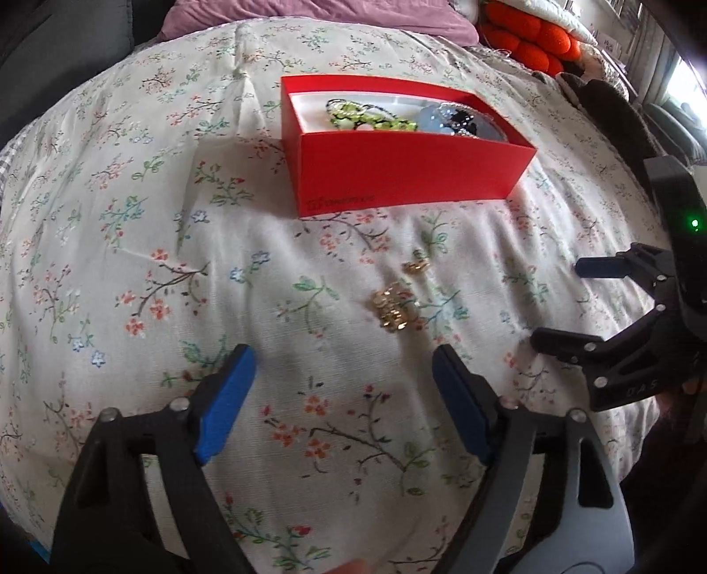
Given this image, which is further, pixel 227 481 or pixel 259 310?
pixel 259 310

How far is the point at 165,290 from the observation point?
12.0 centimetres

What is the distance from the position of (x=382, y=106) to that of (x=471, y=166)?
81mm

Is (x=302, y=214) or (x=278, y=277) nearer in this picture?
(x=278, y=277)

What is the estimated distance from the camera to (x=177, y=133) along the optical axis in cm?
18.3

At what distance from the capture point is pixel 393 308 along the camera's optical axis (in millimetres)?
139

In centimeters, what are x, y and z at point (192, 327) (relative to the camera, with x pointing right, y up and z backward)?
(-7.3, -2.4, -11.7)

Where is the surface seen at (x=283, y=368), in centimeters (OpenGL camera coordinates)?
(-2.7, -4.1, -11.7)

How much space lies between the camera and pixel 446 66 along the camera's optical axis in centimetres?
32.2

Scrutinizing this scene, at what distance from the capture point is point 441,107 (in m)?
0.179

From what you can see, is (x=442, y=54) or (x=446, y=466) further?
(x=442, y=54)

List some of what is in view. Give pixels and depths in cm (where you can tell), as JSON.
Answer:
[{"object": "red box", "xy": [410, 176], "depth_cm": 15.2}, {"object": "purple pillow", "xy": [320, 13]}]

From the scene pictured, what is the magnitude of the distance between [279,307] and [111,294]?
0.102 m

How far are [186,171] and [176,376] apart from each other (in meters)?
0.137

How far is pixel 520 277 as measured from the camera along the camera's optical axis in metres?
0.159

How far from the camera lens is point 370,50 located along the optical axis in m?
0.299

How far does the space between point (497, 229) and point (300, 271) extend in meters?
0.146

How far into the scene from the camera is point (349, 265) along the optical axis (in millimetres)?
147
